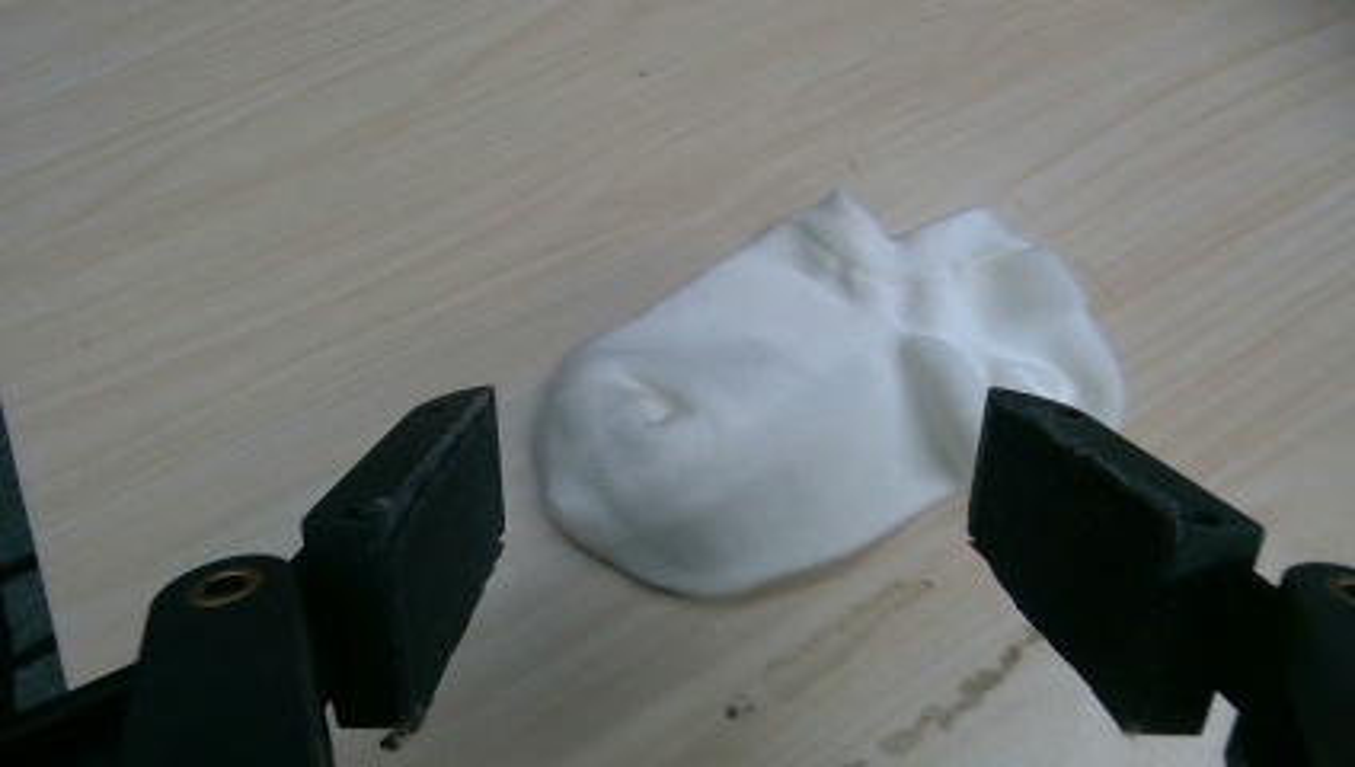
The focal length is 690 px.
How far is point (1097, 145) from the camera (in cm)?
21.8
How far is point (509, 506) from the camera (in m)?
0.163
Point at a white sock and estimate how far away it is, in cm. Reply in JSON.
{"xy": [758, 423], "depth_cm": 15.4}
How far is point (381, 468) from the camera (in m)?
0.074
